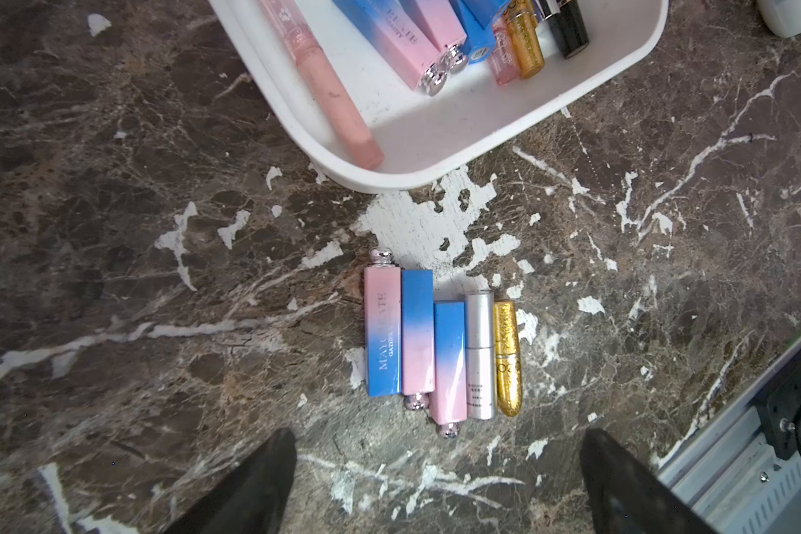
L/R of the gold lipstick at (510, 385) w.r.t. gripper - Right
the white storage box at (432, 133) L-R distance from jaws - Left: 4 millimeters
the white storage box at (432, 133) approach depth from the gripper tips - 161 millimeters
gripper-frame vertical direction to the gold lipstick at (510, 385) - Down
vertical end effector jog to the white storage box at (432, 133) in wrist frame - Up: 67 millimeters
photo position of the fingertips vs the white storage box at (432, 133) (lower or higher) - Lower
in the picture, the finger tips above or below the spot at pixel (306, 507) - Above
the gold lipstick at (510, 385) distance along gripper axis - 91 millimeters
